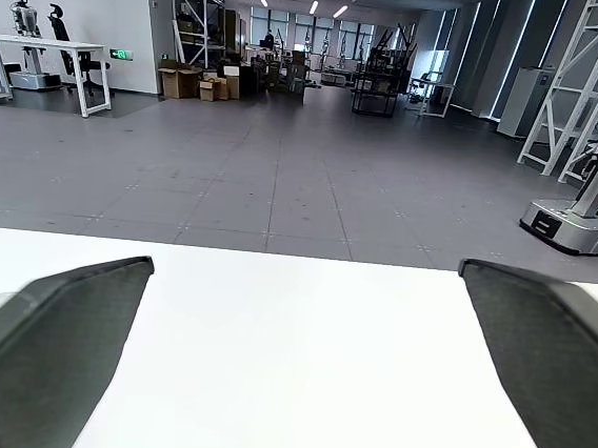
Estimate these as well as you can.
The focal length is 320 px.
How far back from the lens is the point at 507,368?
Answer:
7.5 centimeters
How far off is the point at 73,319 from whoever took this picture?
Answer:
6.7 centimeters
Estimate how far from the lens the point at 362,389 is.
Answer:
25.6 centimeters
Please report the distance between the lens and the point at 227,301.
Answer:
33.1 centimeters
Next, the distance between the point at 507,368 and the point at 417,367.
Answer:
23.6 centimeters
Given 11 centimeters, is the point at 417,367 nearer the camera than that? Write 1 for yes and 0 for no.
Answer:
0
